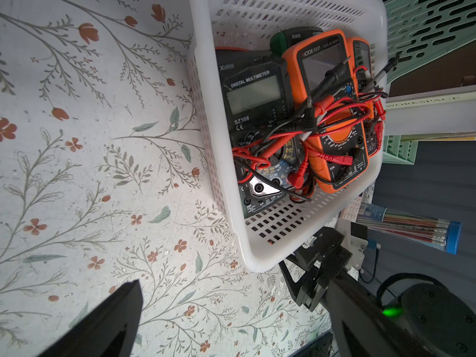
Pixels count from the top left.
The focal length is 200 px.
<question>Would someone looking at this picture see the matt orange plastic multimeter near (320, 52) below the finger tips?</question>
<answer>No.</answer>
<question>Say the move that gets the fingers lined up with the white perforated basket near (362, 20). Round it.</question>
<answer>0.18 meters to the right and 0.15 meters up should do it.</answer>
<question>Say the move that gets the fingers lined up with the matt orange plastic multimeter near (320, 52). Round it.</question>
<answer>0.10 meters to the right and 0.10 meters up should do it.</answer>
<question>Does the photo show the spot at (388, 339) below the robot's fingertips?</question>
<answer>Yes.</answer>
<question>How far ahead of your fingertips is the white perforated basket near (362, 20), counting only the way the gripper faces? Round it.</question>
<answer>0.28 meters.</answer>
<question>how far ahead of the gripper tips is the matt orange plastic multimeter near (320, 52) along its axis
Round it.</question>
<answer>Something like 0.20 meters.</answer>
